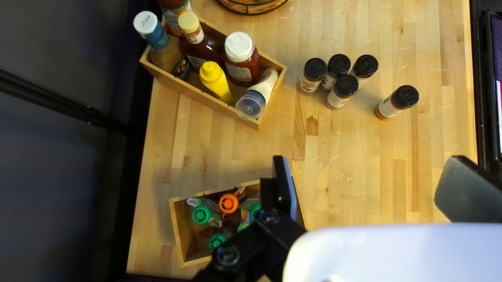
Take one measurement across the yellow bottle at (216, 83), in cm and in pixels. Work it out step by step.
Actual size ≈ 4.0 cm
Opposite edges: (210, 89), (225, 76)
Size in the image = √((225 − 210)² + (89 − 76)²) = 20 px
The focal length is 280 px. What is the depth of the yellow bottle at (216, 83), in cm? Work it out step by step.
Distance = focal length × actual size / size in the image = 280 × 4.0 / 20 = 56.0 cm
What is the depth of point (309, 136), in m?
0.641
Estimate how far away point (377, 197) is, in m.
0.610
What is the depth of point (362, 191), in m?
0.614
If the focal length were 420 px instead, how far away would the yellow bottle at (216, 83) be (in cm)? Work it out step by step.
Distance = focal length × actual size / size in the image = 420 × 4.0 / 20 = 84.0 cm
